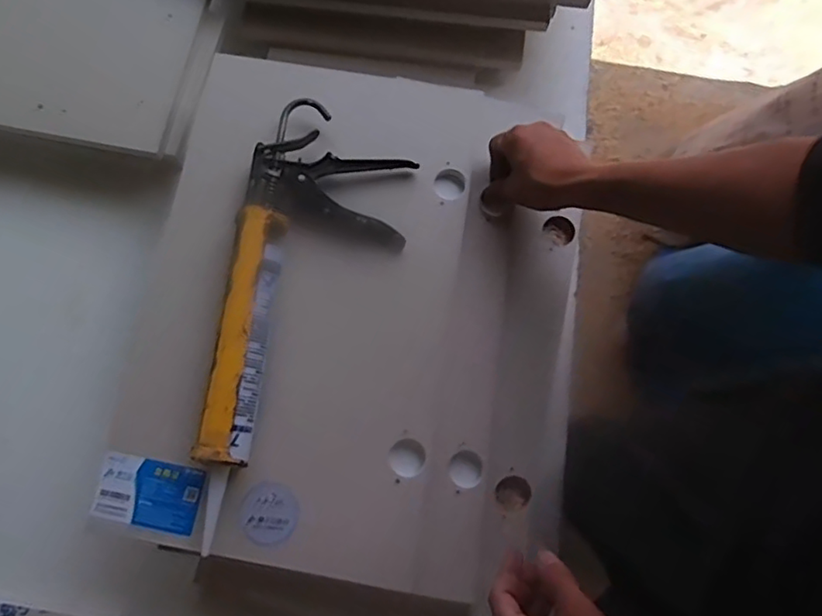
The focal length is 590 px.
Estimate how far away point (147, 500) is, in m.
0.566
